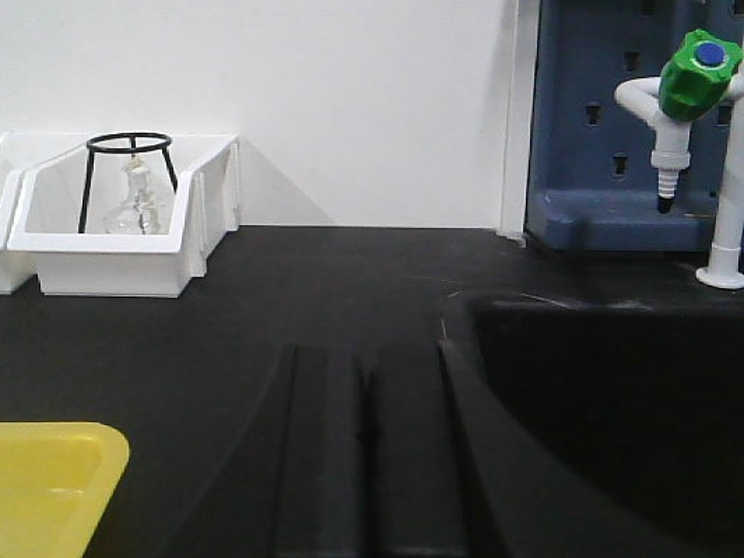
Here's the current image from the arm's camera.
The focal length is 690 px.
direction to move the yellow tray at (10, 492) to reach the green knob, left or right: right
For the yellow tray at (10, 492) to get to the black sink basin at (632, 434), it must be dragged across the image to the right.
toward the yellow tray at (10, 492), the camera-relative depth direction for the black sink basin at (632, 434): closer
